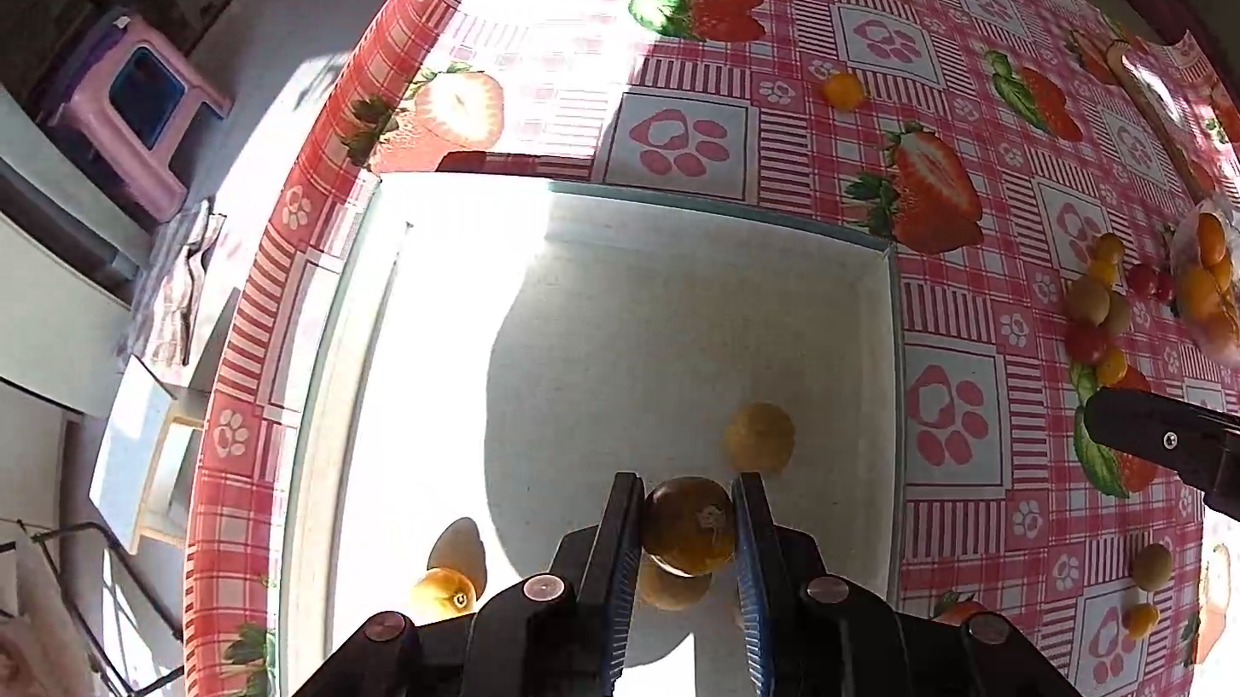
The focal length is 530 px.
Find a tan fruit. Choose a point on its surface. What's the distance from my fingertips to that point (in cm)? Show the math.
Where the fingertips would meet: at (687, 490), depth ≈ 13.1 cm
Tan fruit: at (760, 437), depth ≈ 17.7 cm
Forward = object depth - fingertip depth = 17.7 - 13.1 = 4.6 cm
Right of the fingertips ≈ 2.5 cm
Down from the fingertips ≈ -0.6 cm
Distance = √(forward² + right² + down²) = √(4.6² + 2.5² + (-0.6)²) = 5.3 cm
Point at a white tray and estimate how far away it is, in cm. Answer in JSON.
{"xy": [649, 317], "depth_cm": 20.7}
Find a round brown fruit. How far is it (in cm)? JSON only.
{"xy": [689, 531], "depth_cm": 11.1}
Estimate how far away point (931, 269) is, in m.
0.233
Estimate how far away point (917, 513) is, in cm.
19.6
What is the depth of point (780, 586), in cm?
7.9
